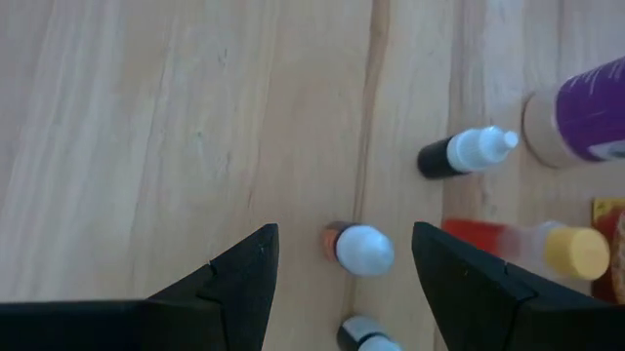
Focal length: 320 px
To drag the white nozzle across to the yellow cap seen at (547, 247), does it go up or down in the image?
Down.
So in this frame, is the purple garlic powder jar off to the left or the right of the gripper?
Right.
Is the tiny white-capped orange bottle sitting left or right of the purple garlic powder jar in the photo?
Left.
